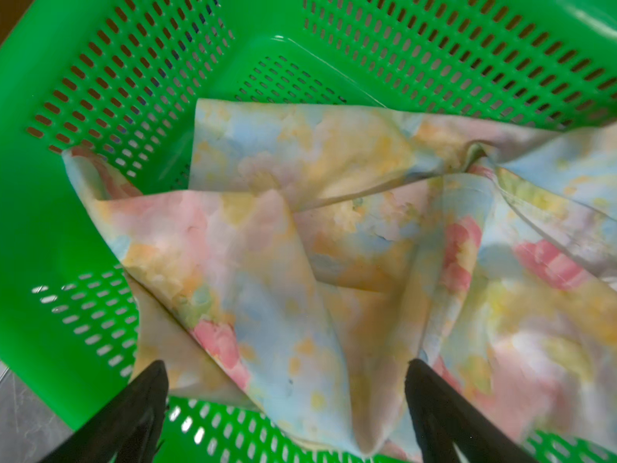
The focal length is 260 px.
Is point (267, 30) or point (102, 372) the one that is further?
point (267, 30)

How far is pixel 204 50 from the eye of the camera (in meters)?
0.181

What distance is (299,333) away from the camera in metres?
0.115

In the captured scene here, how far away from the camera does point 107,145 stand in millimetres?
157

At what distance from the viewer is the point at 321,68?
20.7 centimetres

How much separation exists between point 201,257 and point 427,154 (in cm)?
16.4

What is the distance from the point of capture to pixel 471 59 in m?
0.157

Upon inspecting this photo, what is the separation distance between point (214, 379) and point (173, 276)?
0.053 metres

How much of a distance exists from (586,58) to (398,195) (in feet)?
0.344

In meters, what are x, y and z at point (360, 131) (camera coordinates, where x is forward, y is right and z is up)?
(0.189, 0.037, 0.068)

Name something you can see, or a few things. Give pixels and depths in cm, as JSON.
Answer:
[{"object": "pastel floral skirt", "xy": [328, 240], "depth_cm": 18.7}, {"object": "green basket", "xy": [8, 240], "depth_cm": 11.5}]

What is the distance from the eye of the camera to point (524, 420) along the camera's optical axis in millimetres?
159

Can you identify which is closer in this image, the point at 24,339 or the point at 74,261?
the point at 24,339

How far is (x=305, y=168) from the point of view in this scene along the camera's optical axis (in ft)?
0.623

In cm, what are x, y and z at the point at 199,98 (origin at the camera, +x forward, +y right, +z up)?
(19.0, -8.3, 9.4)

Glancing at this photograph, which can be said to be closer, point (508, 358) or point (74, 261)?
point (74, 261)

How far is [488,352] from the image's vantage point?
0.164 m

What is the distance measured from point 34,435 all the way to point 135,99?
0.821 ft
